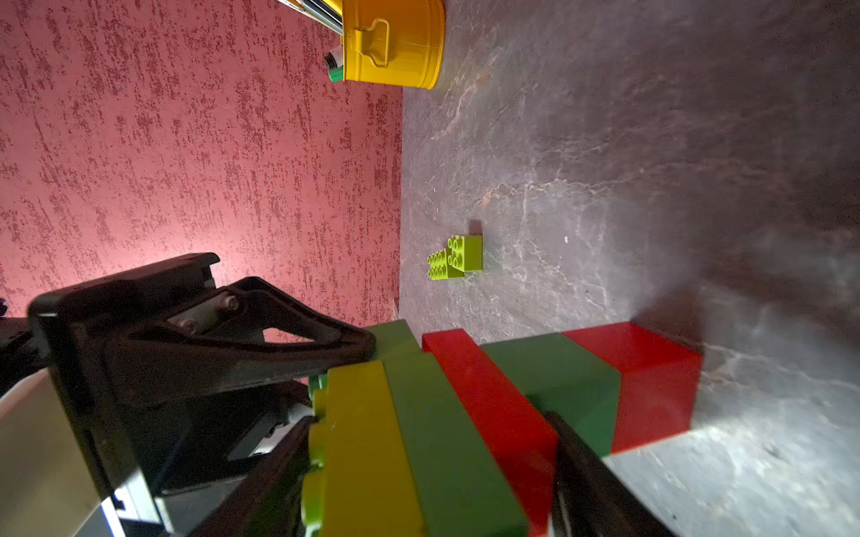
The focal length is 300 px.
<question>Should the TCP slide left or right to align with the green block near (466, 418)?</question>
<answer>Right.</answer>
